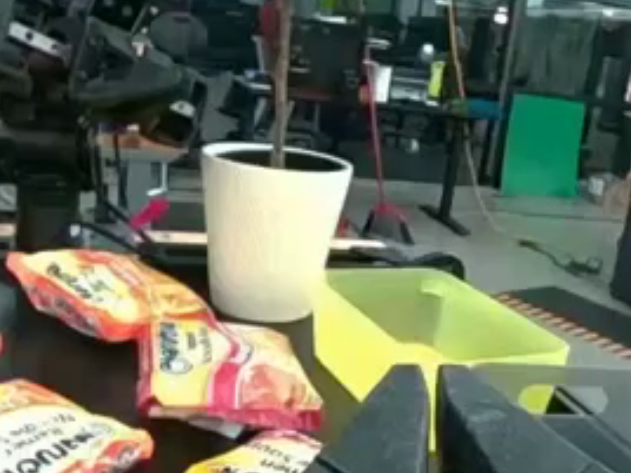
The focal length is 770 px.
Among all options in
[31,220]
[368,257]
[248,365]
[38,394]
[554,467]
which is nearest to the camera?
[554,467]

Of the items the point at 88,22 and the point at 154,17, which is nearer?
the point at 88,22

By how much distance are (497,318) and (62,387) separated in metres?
0.319

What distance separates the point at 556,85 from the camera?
17.581 feet

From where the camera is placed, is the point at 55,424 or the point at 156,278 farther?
the point at 156,278

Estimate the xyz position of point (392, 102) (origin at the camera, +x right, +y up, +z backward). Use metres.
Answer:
(0.487, 0.834, -4.825)

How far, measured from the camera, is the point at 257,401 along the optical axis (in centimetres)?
47.3

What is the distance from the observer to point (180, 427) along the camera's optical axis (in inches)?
19.00

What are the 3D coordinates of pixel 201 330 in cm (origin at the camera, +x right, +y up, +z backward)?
(-7.9, -6.6, -54.2)

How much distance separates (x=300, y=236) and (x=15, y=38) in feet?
0.848

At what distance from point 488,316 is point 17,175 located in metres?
0.431

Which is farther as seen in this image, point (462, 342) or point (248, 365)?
point (462, 342)

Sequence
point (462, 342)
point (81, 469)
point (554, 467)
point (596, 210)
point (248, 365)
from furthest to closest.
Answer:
point (596, 210) > point (462, 342) > point (248, 365) > point (81, 469) > point (554, 467)

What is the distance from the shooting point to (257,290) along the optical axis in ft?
2.193

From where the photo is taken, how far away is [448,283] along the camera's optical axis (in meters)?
0.651

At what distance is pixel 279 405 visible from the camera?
47.4 centimetres

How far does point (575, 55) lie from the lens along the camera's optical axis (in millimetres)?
5313

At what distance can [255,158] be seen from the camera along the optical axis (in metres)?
0.726

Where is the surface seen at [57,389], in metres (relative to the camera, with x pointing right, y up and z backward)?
(-0.169, -0.102, -0.515)

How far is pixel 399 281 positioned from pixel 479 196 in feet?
16.111

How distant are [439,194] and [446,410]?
17.064 ft

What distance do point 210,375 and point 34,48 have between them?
0.826 ft

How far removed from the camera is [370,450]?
0.252 feet
